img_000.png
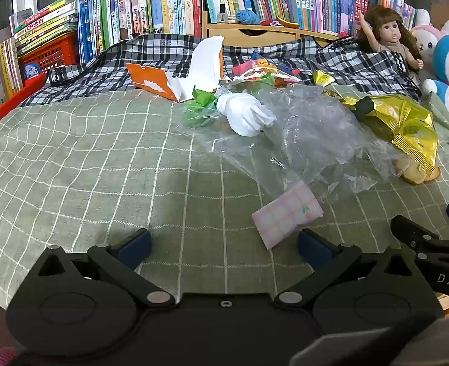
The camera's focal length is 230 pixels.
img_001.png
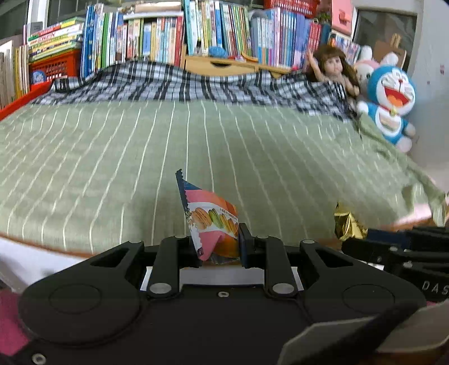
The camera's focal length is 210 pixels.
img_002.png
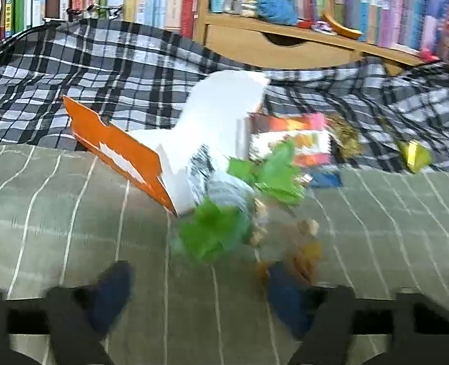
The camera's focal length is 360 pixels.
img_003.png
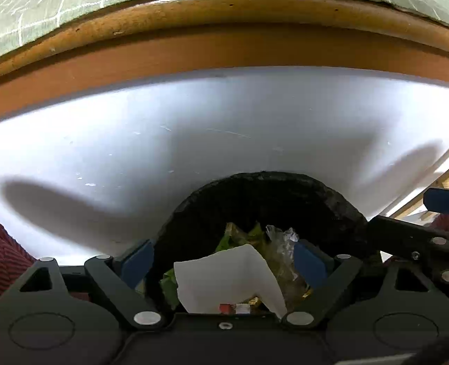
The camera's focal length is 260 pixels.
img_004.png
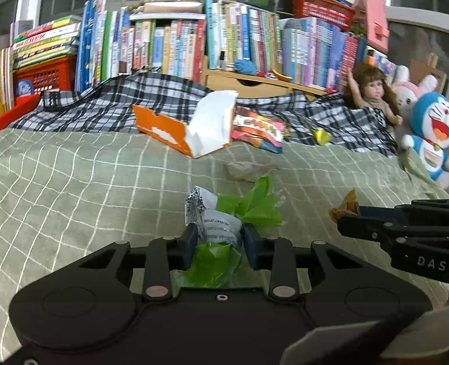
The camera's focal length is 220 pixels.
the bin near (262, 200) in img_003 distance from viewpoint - 37.1 cm
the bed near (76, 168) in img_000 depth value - 20.0 cm
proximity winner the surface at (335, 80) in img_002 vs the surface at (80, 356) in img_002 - the surface at (80, 356) in img_002
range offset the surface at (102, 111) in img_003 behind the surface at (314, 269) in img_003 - 11.0 cm
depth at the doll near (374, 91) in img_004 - 47.1 cm
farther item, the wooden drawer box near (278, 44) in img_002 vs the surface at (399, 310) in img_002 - the wooden drawer box near (278, 44) in img_002
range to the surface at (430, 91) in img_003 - 23.9 cm
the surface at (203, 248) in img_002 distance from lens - 19.6 cm
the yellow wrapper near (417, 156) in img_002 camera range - 35.3 cm
